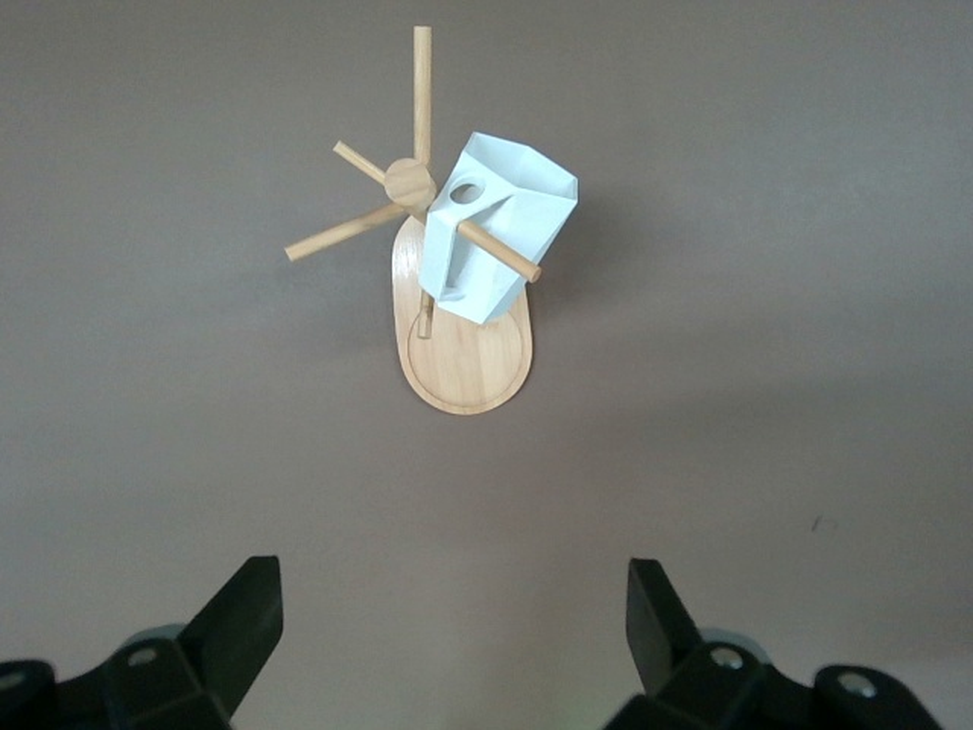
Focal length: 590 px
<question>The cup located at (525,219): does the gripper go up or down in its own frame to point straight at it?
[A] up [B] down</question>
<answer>[A]</answer>
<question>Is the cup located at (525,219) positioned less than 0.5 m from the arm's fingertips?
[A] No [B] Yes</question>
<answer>[B]</answer>
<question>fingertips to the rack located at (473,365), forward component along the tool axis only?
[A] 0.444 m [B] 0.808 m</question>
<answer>[A]</answer>
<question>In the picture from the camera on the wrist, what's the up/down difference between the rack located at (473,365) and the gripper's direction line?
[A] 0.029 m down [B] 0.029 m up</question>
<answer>[B]</answer>
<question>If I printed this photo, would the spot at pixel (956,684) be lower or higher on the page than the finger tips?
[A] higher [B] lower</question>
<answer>[B]</answer>
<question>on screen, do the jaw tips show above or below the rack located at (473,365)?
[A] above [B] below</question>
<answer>[B]</answer>
